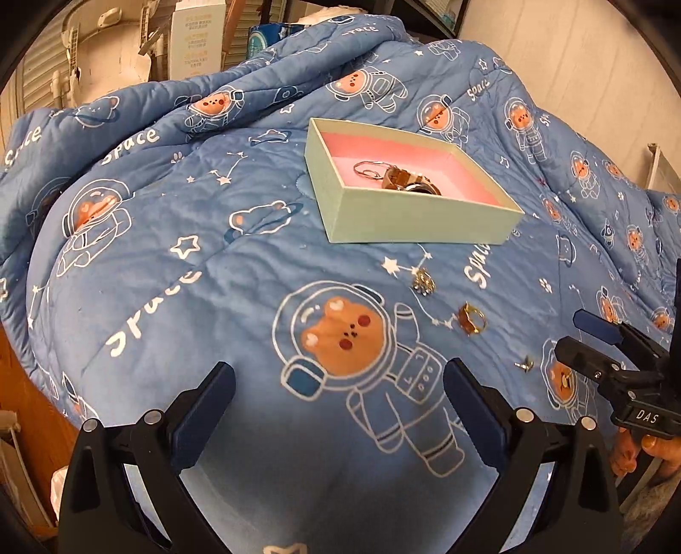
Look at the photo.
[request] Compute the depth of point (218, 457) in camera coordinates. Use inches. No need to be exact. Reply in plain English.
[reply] Its depth is about 3 in.
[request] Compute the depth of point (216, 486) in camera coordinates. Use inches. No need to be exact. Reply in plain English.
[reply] Its depth is about 3 in.
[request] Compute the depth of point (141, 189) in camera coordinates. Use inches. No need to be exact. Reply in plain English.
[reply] Its depth is about 7 in.
